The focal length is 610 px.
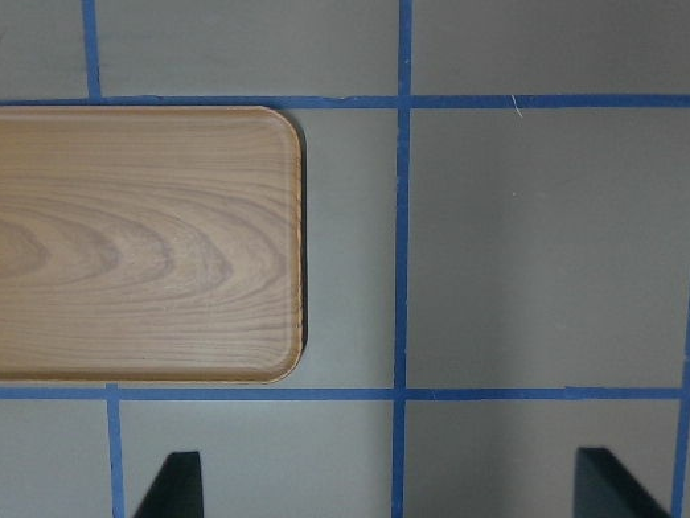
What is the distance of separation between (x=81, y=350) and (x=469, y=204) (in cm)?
34.1

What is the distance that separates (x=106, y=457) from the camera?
52.5 cm

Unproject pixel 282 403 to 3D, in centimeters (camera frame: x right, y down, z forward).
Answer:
(-5.3, 12.2, 51.8)

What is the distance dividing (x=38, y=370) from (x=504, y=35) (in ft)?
1.521

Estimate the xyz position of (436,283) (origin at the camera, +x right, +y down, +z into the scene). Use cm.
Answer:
(7.5, 2.0, 50.2)

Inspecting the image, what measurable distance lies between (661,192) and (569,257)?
0.088 metres

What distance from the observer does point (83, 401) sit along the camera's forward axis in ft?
1.691

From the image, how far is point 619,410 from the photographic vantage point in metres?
0.522

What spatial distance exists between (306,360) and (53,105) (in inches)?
11.25

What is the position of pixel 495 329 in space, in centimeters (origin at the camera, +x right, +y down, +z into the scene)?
(12.4, 5.8, 50.9)

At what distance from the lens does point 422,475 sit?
53.0 cm

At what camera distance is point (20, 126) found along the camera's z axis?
18.72 inches

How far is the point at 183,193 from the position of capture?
48.5 cm

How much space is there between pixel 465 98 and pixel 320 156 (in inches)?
4.81

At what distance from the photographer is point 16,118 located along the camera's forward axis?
47.4cm

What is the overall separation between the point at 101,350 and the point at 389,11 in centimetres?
35.8

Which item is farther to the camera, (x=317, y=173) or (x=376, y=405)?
(x=376, y=405)

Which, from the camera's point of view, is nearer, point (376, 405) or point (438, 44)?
point (438, 44)

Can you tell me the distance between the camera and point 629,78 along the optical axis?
0.476 metres

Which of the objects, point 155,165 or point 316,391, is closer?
point 155,165

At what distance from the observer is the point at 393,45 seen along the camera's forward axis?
1.543 feet
